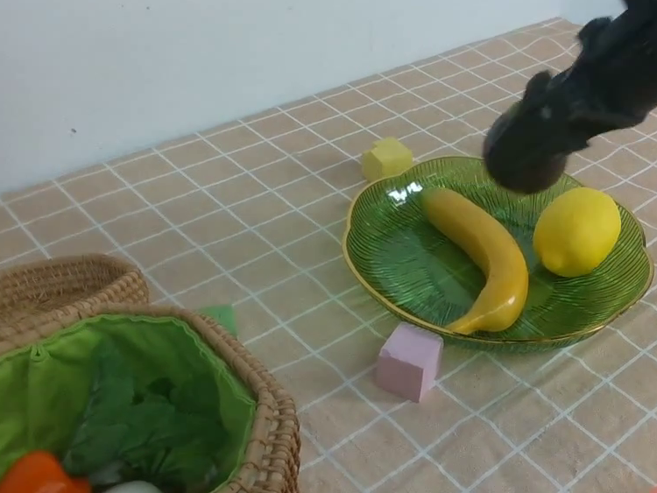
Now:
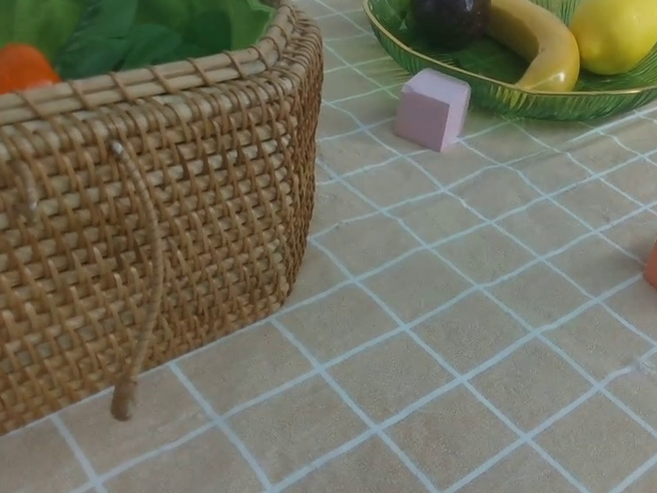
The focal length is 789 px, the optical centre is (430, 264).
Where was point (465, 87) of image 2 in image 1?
[437, 341]
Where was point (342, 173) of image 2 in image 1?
[329, 448]
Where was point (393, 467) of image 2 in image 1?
out of view
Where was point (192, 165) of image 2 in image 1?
out of view
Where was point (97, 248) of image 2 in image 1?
out of view
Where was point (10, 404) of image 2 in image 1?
out of view
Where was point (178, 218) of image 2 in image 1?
out of view
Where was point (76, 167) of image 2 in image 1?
out of view
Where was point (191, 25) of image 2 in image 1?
[183, 386]
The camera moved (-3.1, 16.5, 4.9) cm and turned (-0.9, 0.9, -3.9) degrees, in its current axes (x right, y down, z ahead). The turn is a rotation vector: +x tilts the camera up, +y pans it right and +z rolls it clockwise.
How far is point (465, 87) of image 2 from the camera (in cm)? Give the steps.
Match in image 1: (437, 341)
Lens distortion: small
Without the rotation = (437, 341) rotated by (0.9, -0.9, 3.9) degrees = (420, 328)
Parallax in y = 328 - 87 = 241 px
Pixels from centre = 328 - 264 = 64 px
Depth = (focal length * move down - pixels from centre * move ahead) / parallax = (789 * 16.5 - 64 * 4.9) / 241 = (13018.5 - 313.6) / 241 = 12704.9 / 241 = 52.7 cm
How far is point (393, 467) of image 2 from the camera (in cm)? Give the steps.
Match in image 1: out of view, so can't triangulate
Depth by eye: about 31.8 cm
